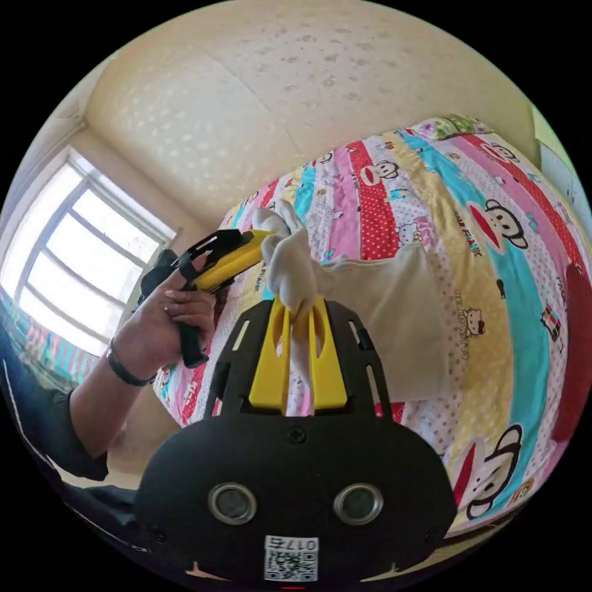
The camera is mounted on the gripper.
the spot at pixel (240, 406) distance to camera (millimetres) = 57
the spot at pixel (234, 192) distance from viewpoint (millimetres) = 1309
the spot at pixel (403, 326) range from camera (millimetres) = 276
